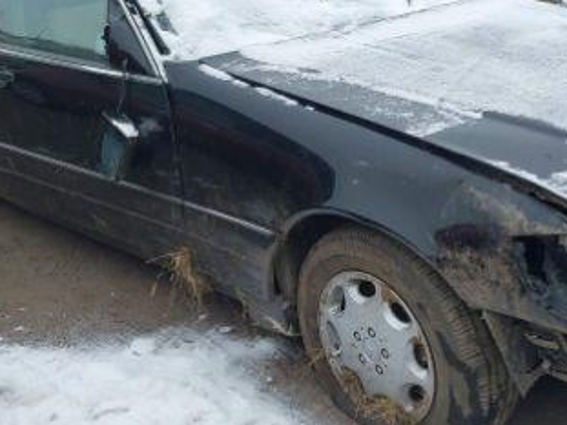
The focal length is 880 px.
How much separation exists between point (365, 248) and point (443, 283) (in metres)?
0.27

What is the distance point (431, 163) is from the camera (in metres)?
2.44

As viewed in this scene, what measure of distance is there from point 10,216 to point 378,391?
2862 millimetres

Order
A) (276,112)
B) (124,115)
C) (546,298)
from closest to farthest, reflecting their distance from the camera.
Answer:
(546,298) < (276,112) < (124,115)

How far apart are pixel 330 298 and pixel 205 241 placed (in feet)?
2.03

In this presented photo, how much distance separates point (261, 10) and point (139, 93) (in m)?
0.62

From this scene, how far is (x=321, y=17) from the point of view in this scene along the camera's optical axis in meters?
3.52

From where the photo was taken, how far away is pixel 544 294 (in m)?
2.23

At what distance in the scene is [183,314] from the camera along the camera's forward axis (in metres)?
3.71

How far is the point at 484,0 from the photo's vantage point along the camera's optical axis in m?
3.96

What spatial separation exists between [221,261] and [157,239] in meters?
0.39

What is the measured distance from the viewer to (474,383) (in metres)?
2.47

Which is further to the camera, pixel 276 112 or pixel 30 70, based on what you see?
pixel 30 70

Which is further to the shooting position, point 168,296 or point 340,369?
point 168,296

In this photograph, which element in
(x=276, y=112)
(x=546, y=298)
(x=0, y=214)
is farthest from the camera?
(x=0, y=214)

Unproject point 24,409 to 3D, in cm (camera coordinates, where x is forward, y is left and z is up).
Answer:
(311, 88, -67)

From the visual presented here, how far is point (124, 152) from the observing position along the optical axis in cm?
337

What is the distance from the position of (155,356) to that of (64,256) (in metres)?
1.20

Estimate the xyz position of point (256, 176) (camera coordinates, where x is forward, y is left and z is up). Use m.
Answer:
(2.88, 0.09, 0.12)

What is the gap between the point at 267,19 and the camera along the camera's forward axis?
11.3ft

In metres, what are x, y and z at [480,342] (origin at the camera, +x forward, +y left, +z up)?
(2.44, -0.55, -0.36)

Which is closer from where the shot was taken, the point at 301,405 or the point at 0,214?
the point at 301,405

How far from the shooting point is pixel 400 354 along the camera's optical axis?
104 inches
